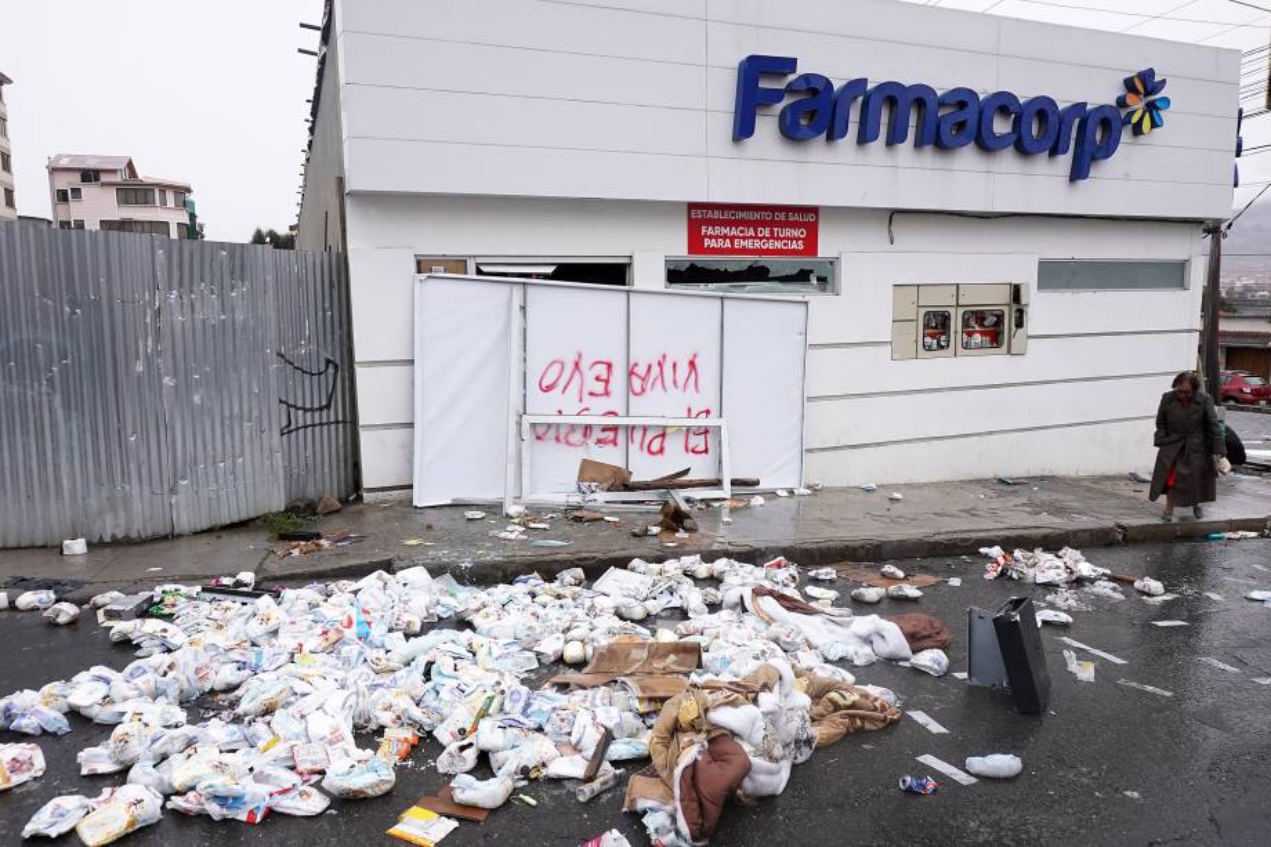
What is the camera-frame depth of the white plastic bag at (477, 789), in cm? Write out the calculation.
Edges: (449, 785), (514, 786)
Real size across the line of sight ≈ 27.4 cm
Size in pixels = sqrt((514 - 449)^2 + (786 - 785)^2) = 65 px
Focal length ≈ 850 px
Depth = focal length * real size / size in pixels = 850 * 27.4 / 65 = 358.3 cm
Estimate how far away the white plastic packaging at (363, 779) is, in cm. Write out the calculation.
Edges: (321, 786), (395, 770)
Real size across the line of sight ≈ 32.3 cm
Size in pixels = sqrt((395 - 321)^2 + (786 - 770)^2) = 76 px
Depth = focal length * real size / size in pixels = 850 * 32.3 / 76 = 361.2 cm
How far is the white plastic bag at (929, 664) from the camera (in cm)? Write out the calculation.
Edges: (909, 662), (949, 662)
Real size across the line of sight ≈ 23.9 cm
Size in pixels = 949 - 909 = 40 px
Depth = focal length * real size / size in pixels = 850 * 23.9 / 40 = 507.9 cm
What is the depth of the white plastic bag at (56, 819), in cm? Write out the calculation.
Edges: (26, 839), (84, 796)
Real size across the line of sight ≈ 28.2 cm
Size in pixels = sqrt((84 - 26)^2 + (839 - 796)^2) = 72 px
Depth = focal length * real size / size in pixels = 850 * 28.2 / 72 = 332.9 cm
